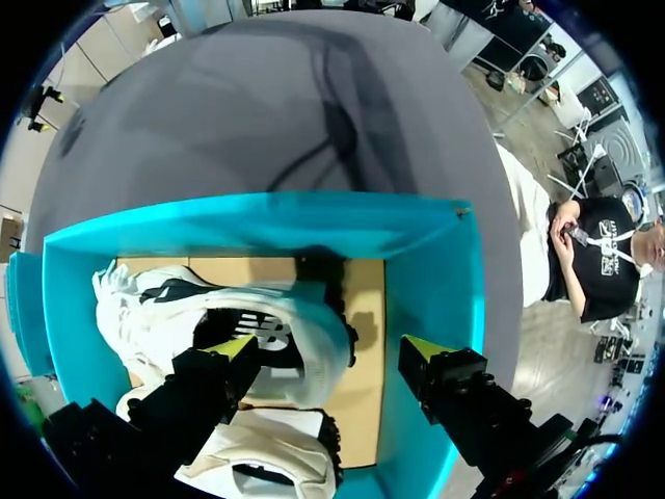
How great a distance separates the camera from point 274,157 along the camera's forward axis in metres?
0.23

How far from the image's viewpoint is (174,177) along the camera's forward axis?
224 millimetres

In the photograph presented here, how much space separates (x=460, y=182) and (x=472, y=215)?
20.9 centimetres

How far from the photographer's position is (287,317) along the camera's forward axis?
118 millimetres

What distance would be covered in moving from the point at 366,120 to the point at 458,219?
22.5 centimetres

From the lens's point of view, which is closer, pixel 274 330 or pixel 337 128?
pixel 274 330

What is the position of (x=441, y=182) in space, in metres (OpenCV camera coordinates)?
(0.140, -0.092, 0.244)

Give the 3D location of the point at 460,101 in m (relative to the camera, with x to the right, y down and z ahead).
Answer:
(0.235, -0.277, 0.272)

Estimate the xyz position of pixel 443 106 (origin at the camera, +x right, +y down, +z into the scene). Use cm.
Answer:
(18.4, -24.3, 26.5)

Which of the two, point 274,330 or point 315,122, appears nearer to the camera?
point 274,330

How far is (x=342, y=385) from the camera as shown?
0.665ft

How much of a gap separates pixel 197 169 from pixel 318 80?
0.22 meters

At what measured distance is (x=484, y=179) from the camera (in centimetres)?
25.2

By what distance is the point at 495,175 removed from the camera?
25.5 centimetres

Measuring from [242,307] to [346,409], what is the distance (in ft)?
0.56

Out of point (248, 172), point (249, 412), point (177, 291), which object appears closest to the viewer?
point (177, 291)

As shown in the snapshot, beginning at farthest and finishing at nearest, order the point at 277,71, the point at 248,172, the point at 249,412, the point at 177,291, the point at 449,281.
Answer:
1. the point at 277,71
2. the point at 248,172
3. the point at 249,412
4. the point at 177,291
5. the point at 449,281

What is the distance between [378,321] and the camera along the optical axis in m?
0.21

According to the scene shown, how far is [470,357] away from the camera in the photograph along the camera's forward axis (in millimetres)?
64

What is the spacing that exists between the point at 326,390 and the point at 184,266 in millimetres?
199

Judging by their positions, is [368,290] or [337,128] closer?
[368,290]

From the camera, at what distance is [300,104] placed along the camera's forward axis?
0.25 m

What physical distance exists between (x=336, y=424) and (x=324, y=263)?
18.6 centimetres
